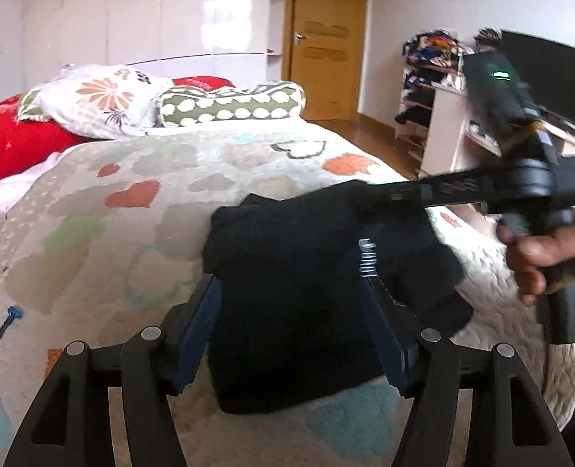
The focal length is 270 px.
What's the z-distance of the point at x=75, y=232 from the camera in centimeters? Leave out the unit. 27.9
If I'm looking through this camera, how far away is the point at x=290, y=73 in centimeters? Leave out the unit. 252.1
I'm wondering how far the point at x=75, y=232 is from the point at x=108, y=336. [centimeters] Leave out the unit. 18.8
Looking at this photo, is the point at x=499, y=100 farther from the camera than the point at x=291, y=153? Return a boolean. false
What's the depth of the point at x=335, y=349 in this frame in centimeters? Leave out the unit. 17.1
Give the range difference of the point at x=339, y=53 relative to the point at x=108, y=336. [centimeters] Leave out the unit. 236.3
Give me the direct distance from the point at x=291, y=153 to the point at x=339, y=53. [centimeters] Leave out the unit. 281.2
